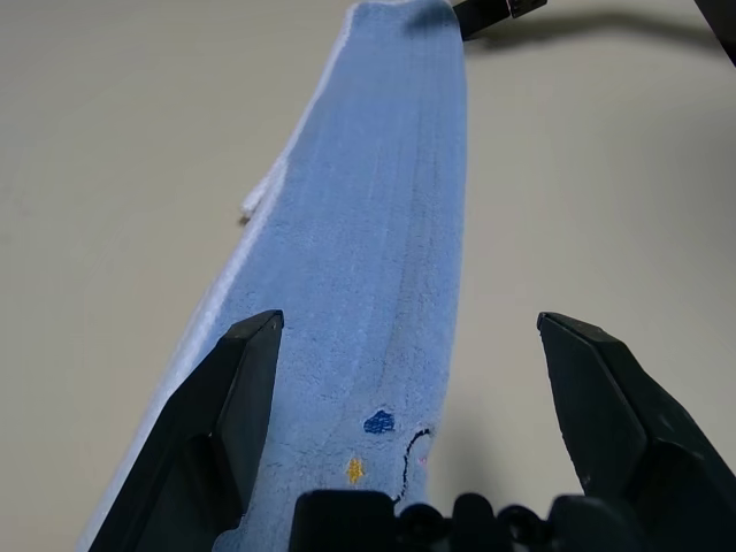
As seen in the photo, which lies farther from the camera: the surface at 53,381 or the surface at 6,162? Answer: The surface at 6,162
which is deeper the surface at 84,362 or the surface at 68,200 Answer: The surface at 68,200
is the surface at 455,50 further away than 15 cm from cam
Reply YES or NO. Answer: YES
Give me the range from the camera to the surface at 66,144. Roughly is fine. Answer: 30 cm
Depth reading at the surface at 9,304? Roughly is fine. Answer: 21 cm
